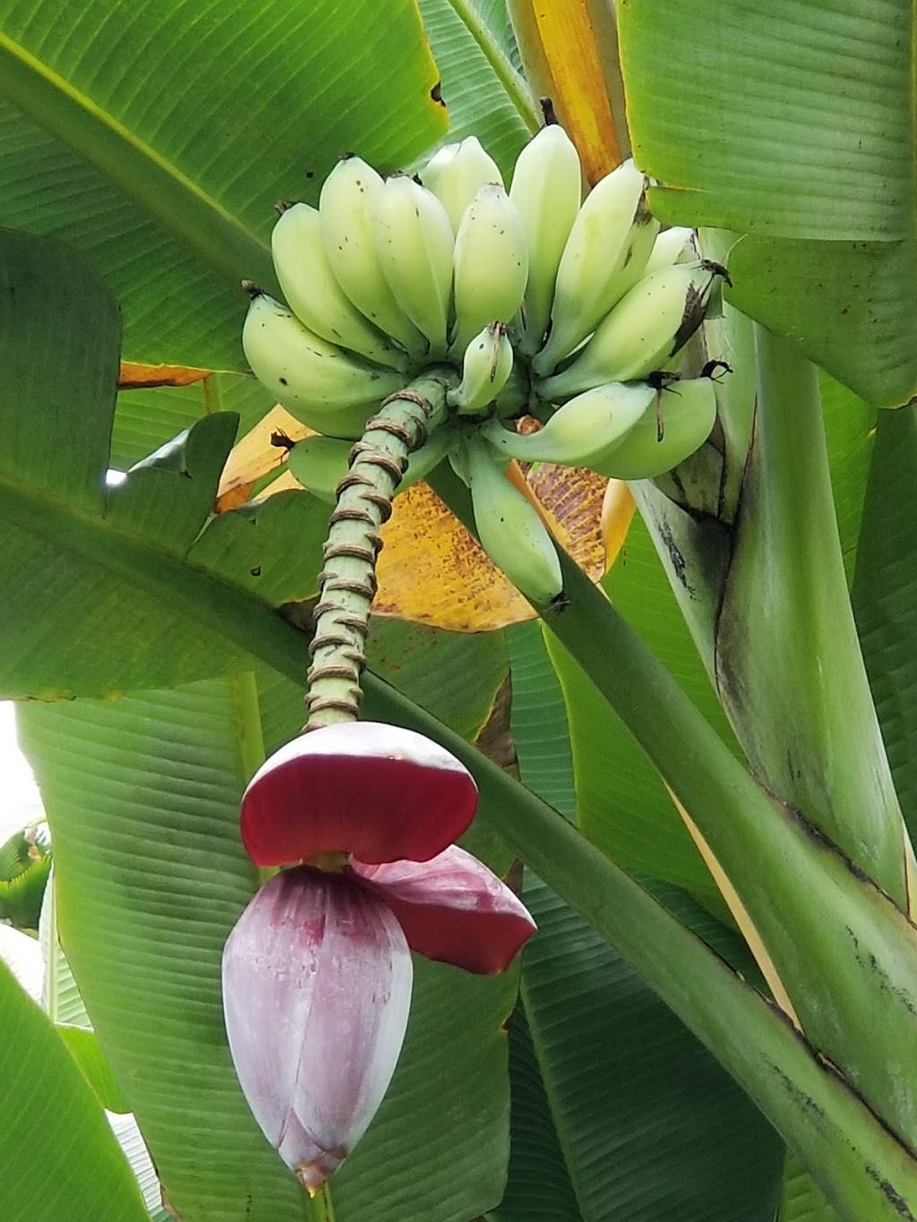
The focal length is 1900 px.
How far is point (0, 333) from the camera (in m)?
1.231
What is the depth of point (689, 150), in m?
1.037
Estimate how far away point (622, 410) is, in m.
1.038
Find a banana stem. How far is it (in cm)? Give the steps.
Pixel: (364, 544)
Endpoints: (312, 727), (427, 371)
Size in the image = sqrt((427 - 312)^2 + (727 - 371)^2) = 374 px
True size: about 16.6 cm
Distance from the camera = focal length * true size / size in the image = 1900 * 16.6 / 374 = 84.3 cm
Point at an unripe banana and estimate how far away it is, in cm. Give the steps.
Pixel: (544, 219)
Endpoints: (535, 351), (552, 123)
Size in the image = sqrt((552 - 535)^2 + (351 - 123)^2) = 229 px
True size: about 13.6 cm
Distance from the camera = focal length * true size / size in the image = 1900 * 13.6 / 229 = 112.8 cm
